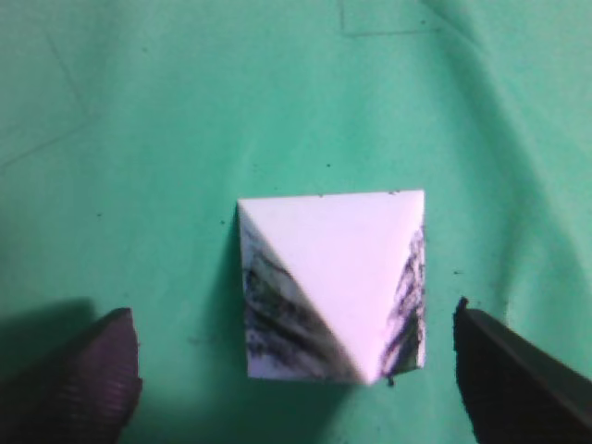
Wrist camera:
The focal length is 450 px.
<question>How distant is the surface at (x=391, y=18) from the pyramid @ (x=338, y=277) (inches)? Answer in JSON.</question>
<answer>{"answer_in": 3.3}</answer>
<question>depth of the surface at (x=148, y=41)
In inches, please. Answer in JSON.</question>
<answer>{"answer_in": 5.7}</answer>
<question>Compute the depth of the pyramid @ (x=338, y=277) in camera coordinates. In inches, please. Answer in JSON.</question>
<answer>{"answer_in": 5.0}</answer>
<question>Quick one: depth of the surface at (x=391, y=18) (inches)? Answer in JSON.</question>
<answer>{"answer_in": 5.8}</answer>
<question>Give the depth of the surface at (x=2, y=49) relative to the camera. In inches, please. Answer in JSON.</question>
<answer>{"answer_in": 5.5}</answer>
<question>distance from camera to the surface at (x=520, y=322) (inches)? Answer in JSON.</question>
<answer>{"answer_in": 6.2}</answer>
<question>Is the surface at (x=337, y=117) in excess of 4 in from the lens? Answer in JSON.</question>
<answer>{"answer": true}</answer>
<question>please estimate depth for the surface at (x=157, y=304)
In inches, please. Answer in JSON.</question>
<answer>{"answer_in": 6.0}</answer>
